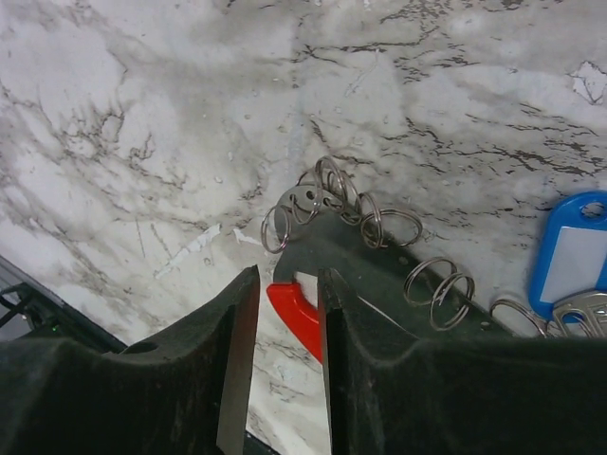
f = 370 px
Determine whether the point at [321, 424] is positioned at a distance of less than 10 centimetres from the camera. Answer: no
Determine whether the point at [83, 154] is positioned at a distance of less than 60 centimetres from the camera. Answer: yes
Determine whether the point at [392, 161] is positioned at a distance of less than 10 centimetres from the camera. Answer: no
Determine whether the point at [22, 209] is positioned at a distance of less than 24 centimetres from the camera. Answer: no
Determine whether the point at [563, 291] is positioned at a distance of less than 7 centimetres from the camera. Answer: no
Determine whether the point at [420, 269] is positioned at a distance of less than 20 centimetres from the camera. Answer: yes
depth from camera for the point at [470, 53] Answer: 11.5 centimetres
